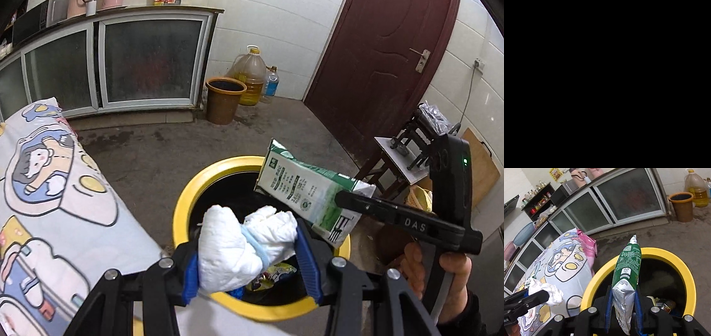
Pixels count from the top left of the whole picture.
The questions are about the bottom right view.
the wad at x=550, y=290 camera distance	149 millimeters
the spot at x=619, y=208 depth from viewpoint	1195 millimeters
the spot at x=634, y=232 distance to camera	1274 millimeters
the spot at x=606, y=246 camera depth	1396 millimeters
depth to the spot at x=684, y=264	181 millimeters
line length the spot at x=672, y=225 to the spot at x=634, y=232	447 millimeters
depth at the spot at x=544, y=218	1803 millimeters
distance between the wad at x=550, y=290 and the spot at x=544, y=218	2099 millimeters
